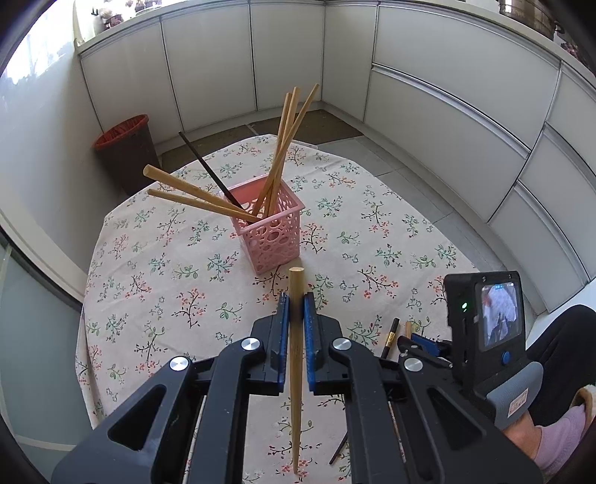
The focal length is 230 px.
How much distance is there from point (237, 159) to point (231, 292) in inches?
11.55

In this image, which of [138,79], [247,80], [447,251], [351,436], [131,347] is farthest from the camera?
[247,80]

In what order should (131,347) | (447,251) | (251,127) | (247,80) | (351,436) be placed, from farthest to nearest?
(251,127) > (247,80) > (447,251) > (131,347) > (351,436)

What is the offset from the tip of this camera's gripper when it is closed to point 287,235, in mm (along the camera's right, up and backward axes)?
(-13, 45, -143)

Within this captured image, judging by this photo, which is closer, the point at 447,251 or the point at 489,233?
the point at 447,251

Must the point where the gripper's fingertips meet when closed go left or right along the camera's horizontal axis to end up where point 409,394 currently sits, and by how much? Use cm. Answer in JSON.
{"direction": "right", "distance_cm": 3.5}

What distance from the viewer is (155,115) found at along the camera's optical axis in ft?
2.647

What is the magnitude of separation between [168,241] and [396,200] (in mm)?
412

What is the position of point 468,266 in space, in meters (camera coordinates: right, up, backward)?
(0.287, -0.038, -0.310)

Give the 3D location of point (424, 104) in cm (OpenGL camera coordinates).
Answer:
(46.2, 51.1, -63.3)

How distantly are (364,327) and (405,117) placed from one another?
85.2cm

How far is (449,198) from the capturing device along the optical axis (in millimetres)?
759

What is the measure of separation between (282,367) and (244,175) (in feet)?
1.347

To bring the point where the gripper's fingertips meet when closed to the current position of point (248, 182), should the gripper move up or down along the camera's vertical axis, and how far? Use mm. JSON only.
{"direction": "up", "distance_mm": 110}

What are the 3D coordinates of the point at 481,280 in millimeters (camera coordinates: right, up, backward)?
(129, -26, -123)

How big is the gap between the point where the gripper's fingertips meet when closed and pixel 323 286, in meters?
0.171

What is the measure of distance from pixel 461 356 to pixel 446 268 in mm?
234

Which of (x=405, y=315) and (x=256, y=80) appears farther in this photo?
(x=256, y=80)

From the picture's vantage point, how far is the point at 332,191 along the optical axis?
407 mm

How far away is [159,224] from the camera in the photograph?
362mm

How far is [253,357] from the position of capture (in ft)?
0.247

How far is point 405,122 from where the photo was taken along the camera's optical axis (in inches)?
29.96

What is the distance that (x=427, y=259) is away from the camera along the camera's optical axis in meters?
0.319

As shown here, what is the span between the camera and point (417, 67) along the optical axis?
0.558 metres

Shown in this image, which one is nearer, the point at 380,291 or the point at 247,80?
the point at 380,291

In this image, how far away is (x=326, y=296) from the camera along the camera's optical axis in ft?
0.950

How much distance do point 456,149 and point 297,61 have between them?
0.896 metres
